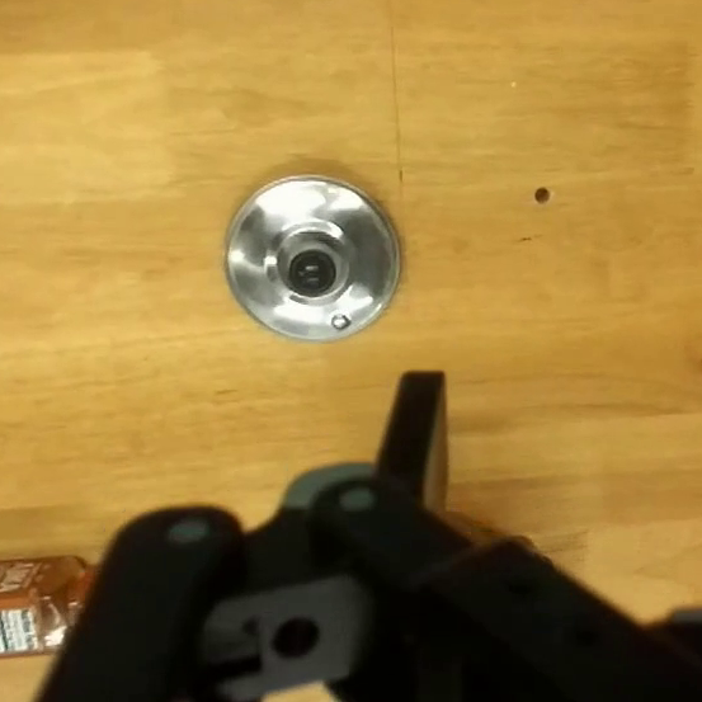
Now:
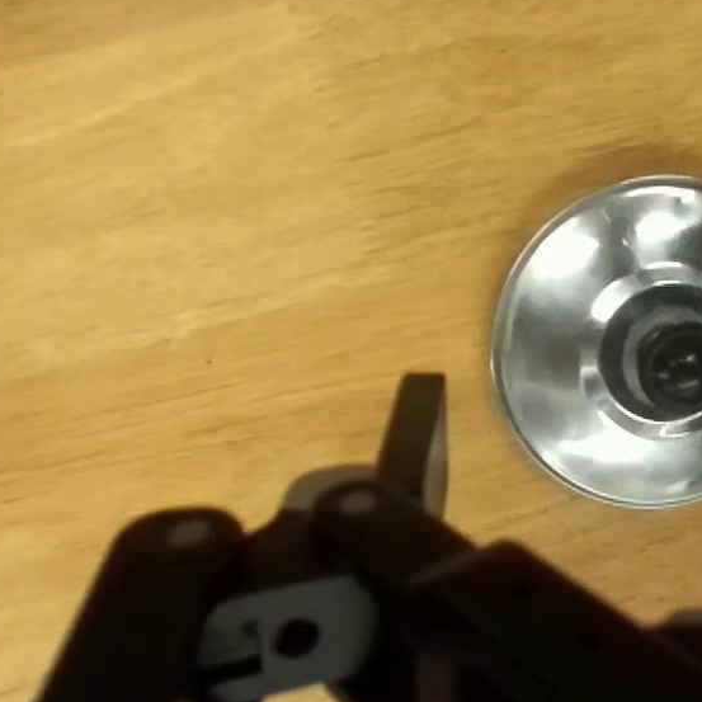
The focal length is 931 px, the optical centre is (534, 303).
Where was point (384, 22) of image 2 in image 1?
[198, 71]
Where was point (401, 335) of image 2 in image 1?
[181, 226]
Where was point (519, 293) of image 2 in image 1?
[244, 218]
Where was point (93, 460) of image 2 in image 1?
[10, 255]
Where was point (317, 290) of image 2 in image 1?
[142, 195]
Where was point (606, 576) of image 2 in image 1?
[272, 372]
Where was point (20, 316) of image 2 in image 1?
out of view
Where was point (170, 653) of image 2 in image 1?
on the gripper
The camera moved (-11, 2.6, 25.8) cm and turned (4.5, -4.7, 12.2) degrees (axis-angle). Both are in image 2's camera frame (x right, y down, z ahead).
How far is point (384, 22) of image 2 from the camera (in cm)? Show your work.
Match in image 1: (198, 71)
Lens distortion: small
Corrected for the turn = (198, 71) rotated by (-4.5, 4.7, -12.2) degrees = (254, 217)
Parallax in y = 217 - 22 = 195 px
Pixels from centre = 217 - 303 = -86 px
Depth = (focal length · move down - pixels from centre · move ahead) / parallax = (931 · 2.6 - (-86) · 25.8) / 195 = (2420.6 - (-2218.8)) / 195 = 4639.4 / 195 = 23.8 cm
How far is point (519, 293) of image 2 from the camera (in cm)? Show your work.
Match in image 1: (244, 218)
Lens distortion: small
Corrected for the turn = (244, 218) rotated by (-4.5, 4.7, -12.2) degrees = (322, 346)
Parallax in x = 322 - 519 = -197 px
Pixels from centre = 322 - 534 = -212 px
Depth = (focal length · move right - pixels from centre · move ahead) / parallax = (931 · (-11) - (-212) · 25.8) / (-197) = (-10241 - (-5469.6)) / (-197) = -4771.4 / (-197) = 24.2 cm
